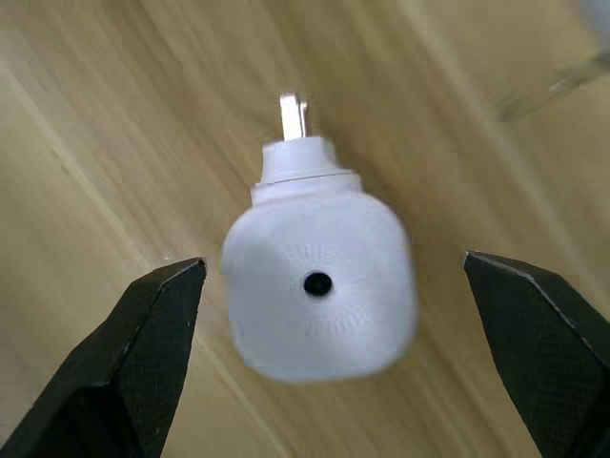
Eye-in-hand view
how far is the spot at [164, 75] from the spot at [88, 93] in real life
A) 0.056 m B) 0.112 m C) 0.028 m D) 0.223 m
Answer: C)
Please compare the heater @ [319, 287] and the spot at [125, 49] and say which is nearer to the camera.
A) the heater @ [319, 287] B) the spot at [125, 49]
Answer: A)
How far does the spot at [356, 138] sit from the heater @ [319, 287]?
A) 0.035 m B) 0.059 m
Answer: B)
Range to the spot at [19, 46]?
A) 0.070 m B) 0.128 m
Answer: B)
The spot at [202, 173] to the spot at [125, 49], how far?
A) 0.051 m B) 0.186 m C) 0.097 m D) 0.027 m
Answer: A)
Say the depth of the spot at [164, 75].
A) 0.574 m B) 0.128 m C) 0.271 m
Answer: B)
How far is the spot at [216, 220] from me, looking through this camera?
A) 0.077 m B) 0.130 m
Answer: B)
